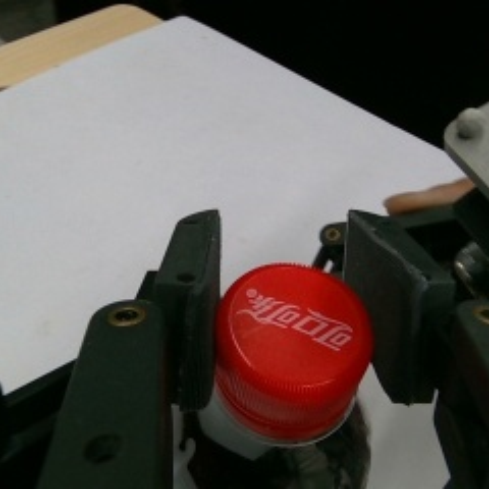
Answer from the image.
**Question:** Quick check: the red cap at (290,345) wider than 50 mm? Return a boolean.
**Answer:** false

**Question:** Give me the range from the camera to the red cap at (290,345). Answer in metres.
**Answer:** Its depth is about 0.097 m.

